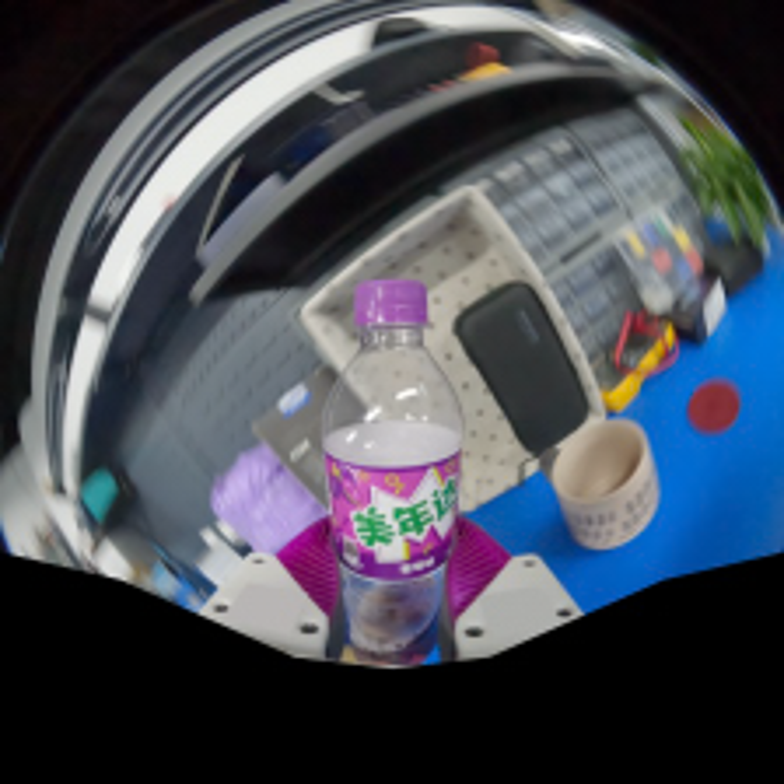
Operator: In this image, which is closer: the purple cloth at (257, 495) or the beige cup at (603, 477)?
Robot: the beige cup
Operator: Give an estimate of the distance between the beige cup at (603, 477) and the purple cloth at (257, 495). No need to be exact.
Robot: Straight line: 481mm.
